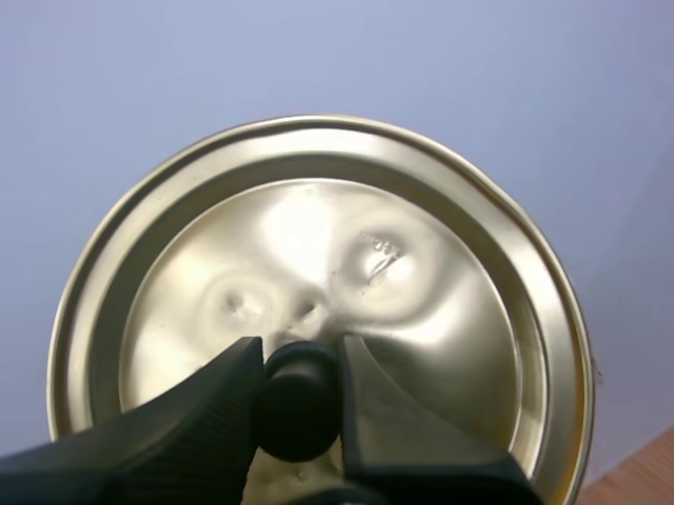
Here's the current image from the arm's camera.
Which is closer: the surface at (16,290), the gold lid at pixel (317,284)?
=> the gold lid at pixel (317,284)
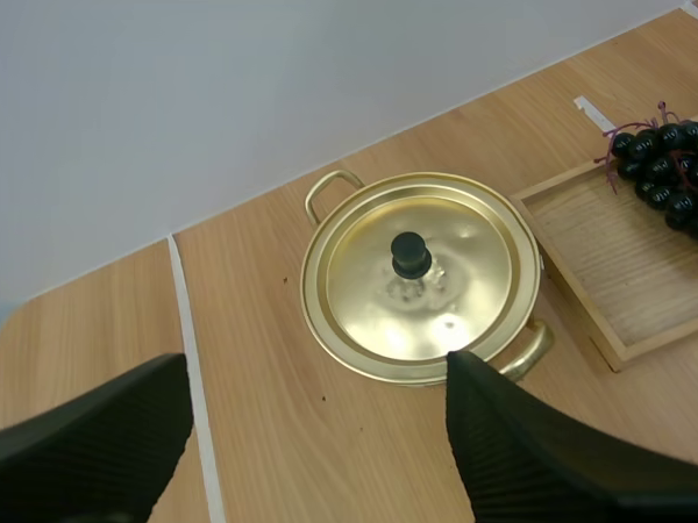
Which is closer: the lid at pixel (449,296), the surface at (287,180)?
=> the lid at pixel (449,296)
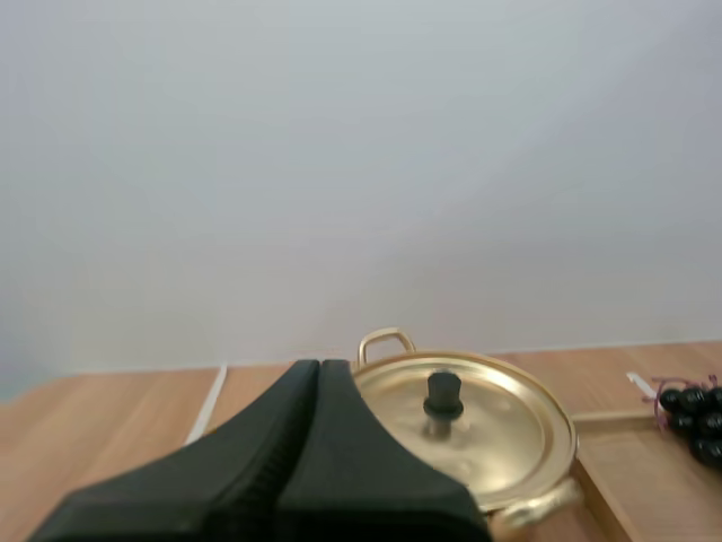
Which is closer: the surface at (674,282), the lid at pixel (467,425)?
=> the lid at pixel (467,425)
